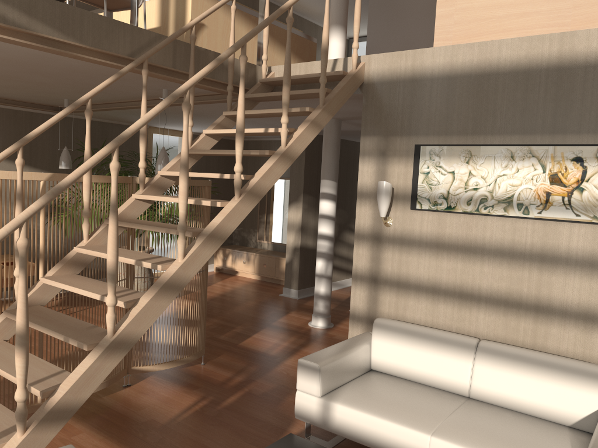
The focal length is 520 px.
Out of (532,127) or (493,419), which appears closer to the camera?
(493,419)

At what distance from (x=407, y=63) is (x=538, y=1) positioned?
0.95 m

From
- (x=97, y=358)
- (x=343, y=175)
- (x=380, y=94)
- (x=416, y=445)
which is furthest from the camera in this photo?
(x=343, y=175)

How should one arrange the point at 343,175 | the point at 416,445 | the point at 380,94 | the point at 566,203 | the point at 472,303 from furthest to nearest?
the point at 343,175 > the point at 380,94 > the point at 472,303 > the point at 566,203 > the point at 416,445

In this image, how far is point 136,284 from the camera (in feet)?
20.8

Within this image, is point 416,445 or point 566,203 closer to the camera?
point 416,445

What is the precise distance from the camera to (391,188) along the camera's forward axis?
391 centimetres

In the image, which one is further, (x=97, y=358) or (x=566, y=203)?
(x=566, y=203)

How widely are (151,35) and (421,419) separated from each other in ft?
10.3

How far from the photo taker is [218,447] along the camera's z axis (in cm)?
321

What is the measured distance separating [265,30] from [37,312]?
2969 millimetres

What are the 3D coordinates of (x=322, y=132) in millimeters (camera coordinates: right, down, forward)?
(330, -1316, 7412)

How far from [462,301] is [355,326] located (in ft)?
3.05

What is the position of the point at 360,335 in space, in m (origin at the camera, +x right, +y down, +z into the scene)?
(0.45, 0.81, 3.78)

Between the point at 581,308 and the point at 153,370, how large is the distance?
123 inches

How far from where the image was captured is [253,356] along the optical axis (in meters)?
4.91

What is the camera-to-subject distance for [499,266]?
355 centimetres

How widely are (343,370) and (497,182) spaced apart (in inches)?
64.3

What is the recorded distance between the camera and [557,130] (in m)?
3.31

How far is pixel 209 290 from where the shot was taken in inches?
301

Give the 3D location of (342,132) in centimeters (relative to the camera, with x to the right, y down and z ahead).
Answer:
(61, -129, 726)

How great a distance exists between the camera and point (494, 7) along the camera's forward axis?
3.70 m

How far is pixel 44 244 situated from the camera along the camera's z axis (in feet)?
10.8
